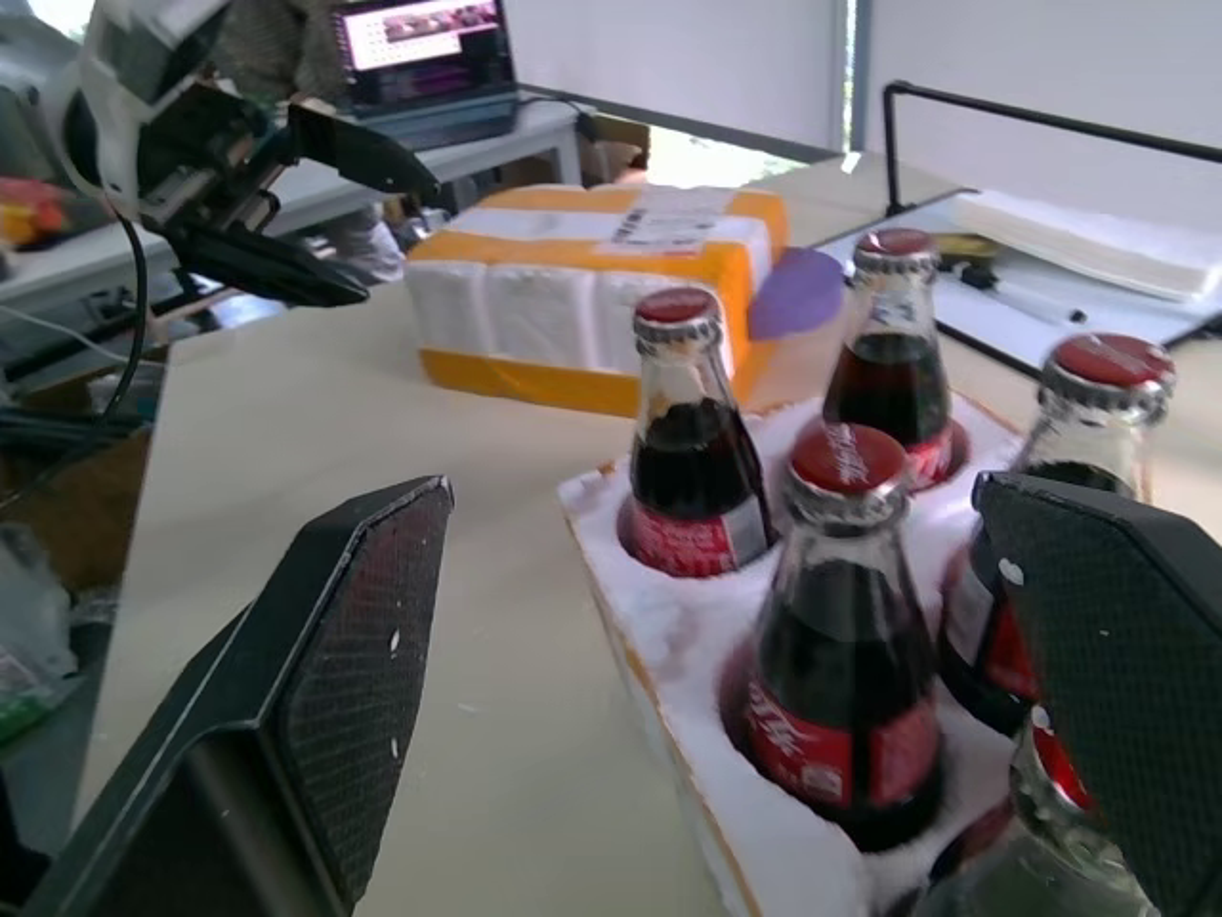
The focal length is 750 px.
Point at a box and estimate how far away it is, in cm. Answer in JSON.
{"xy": [778, 860], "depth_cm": 18.3}
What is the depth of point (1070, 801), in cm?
11.3
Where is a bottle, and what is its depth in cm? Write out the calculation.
Position in the image: (842, 725)
Endpoints: (757, 637), (928, 637)
Apparent span = 928 - 757 = 171 px
Physical span ≈ 4.3 cm
Distance = focal length * physical span / apparent span = 750 * 4.3 / 171 = 18.9 cm
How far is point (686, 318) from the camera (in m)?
0.236
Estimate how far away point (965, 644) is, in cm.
22.9
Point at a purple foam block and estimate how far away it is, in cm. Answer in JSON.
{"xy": [799, 297], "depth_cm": 51.3}
